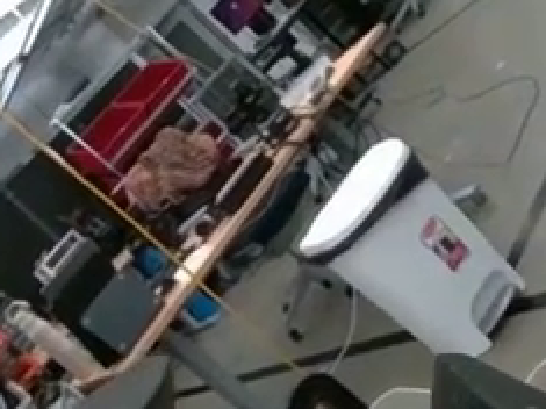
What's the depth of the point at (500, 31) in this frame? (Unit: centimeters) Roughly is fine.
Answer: Somewhere near 448cm.
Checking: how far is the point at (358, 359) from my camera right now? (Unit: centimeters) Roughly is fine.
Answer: 292cm from the camera.
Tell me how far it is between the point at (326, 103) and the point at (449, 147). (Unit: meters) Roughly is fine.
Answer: 1.09m or so.
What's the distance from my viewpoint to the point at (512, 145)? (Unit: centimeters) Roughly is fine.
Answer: 327cm from the camera.
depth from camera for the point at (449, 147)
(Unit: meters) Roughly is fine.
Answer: The depth is 3.82m.
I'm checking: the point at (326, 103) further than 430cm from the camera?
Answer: Nope.
